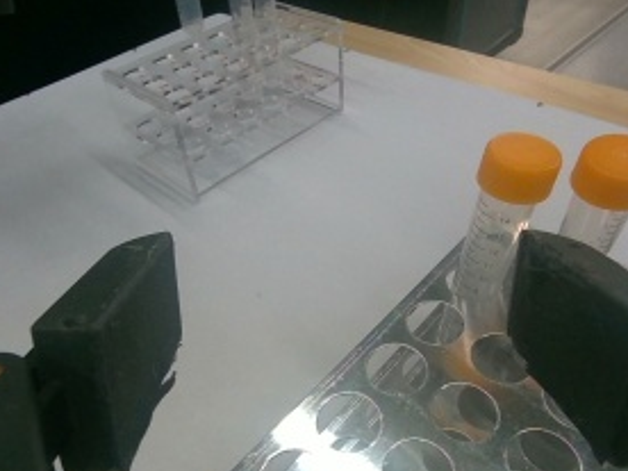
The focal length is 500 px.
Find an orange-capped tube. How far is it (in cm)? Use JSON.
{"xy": [519, 171], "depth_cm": 13.2}
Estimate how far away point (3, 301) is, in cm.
28.8
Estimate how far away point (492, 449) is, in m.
0.133
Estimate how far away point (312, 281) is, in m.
0.282
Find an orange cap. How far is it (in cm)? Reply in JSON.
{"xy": [620, 169], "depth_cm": 13.0}
